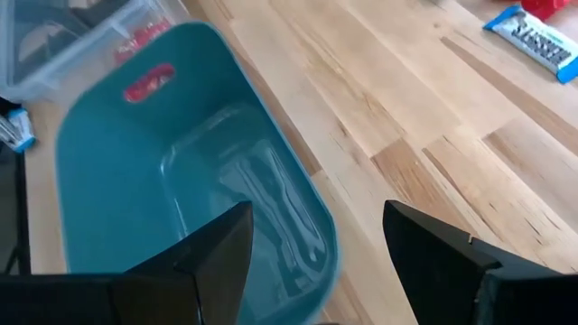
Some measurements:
Input: how far forward must the claw go to be level with the teal tub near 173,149
Tell me briefly.
Output: Roughly 25.6 cm ahead of the tips.
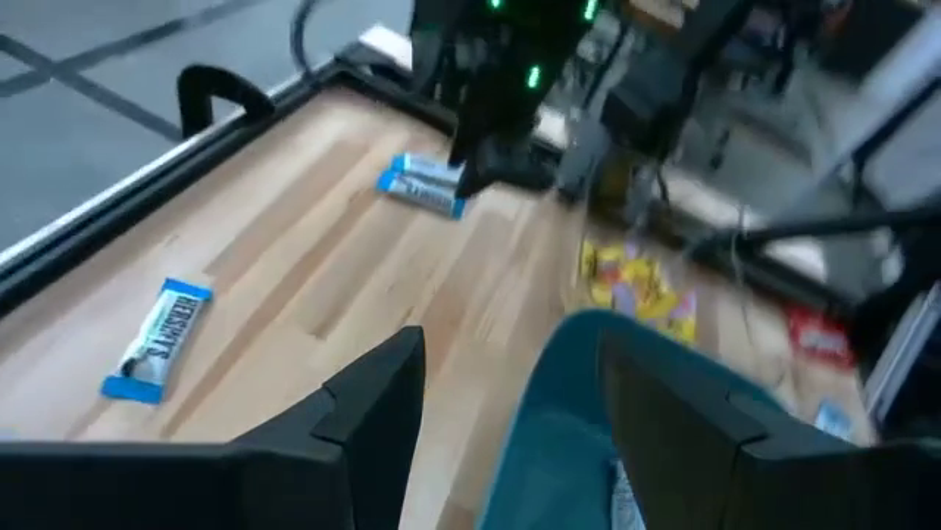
Input: how far forward must the claw go to be level with the blue packet near 136,383
Tell me briefly.
Output: Roughly 16.7 cm ahead of the tips.
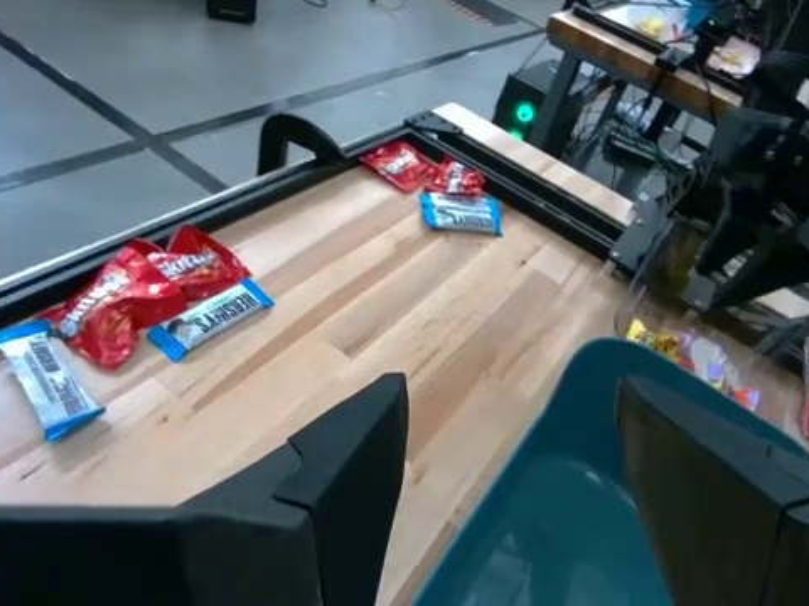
Input: how far forward must the claw go to be level with the glossy red candy packet near 130,300
Tell me briefly.
Output: Roughly 27.3 cm ahead of the tips.
